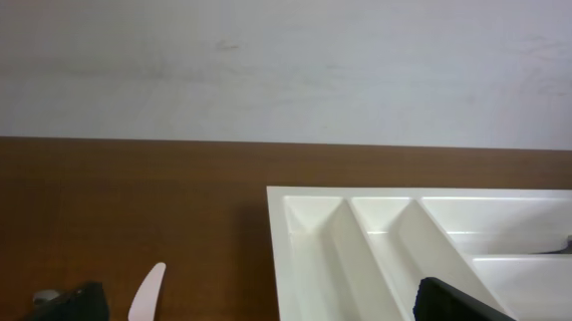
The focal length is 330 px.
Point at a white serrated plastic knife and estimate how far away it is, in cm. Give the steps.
Location: (144, 306)
Edges: (130, 308), (154, 313)
Apparent size = sqrt((154 - 130)**2 + (313 - 308)**2) = 25 px
Real size ~ 2.2 cm
Distance from the camera = focal length * real size / apparent size = 330 * 2.2 / 25 = 29.0 cm
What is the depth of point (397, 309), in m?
0.24
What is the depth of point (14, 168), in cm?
49.8
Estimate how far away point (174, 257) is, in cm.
34.8
